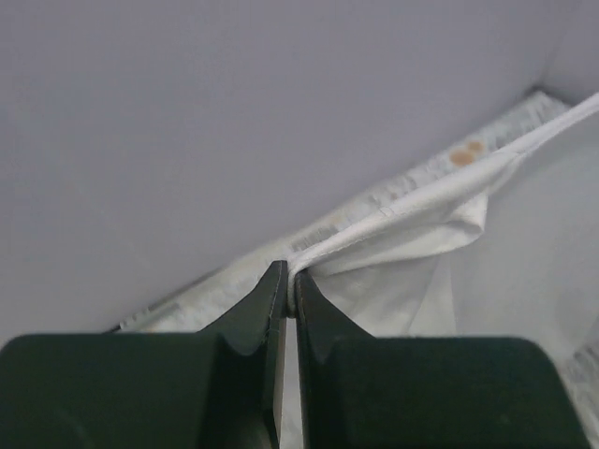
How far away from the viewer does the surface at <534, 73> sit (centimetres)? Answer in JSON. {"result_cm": 69.9}
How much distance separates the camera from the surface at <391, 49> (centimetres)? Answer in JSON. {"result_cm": 45.1}
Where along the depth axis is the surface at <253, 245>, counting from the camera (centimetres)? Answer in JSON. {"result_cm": 56.8}
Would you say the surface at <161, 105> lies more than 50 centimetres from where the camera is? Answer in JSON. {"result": false}
